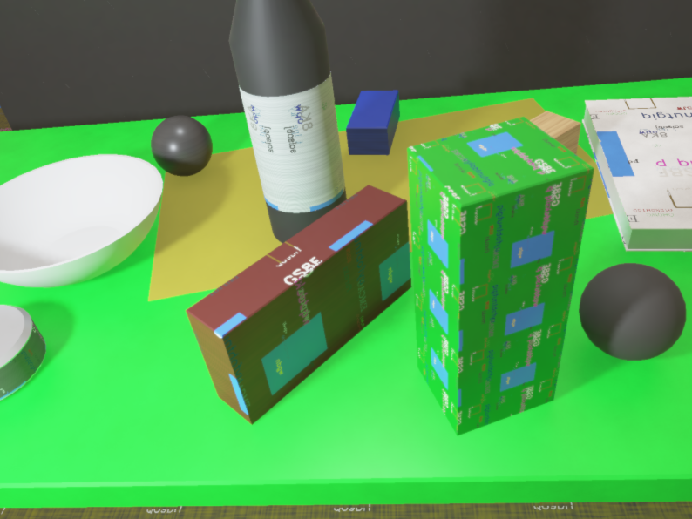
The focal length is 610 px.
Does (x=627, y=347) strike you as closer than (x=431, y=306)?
No

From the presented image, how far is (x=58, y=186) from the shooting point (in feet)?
2.08

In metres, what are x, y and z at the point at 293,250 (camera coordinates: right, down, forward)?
(-0.036, -0.006, 0.420)

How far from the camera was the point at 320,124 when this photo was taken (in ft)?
1.63

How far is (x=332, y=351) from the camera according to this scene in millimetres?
457

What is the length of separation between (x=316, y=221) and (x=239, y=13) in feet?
0.54

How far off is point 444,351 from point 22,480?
0.29 meters

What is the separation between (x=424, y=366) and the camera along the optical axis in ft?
1.39

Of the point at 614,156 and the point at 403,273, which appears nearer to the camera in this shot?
the point at 403,273

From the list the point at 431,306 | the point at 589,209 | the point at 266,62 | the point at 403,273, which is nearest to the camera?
the point at 431,306

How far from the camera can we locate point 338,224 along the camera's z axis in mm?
438

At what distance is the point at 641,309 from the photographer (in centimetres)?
38.6

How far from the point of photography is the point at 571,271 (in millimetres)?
334

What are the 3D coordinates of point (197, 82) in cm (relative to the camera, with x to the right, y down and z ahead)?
(-26.3, -31.4, 108.0)

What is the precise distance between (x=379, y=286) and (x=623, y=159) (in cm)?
28.7

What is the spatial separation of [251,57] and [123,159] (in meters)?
0.24

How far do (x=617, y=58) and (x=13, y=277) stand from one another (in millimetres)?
959

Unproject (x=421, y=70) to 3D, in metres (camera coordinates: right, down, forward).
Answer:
(0.130, -0.324, 1.047)

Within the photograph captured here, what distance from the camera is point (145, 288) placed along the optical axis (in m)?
0.55

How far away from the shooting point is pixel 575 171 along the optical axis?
0.29m

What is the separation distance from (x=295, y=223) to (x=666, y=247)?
12.50 inches

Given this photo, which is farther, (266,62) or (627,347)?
(266,62)

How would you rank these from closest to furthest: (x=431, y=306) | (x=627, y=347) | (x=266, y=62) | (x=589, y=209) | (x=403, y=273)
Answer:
(x=431, y=306)
(x=627, y=347)
(x=266, y=62)
(x=403, y=273)
(x=589, y=209)
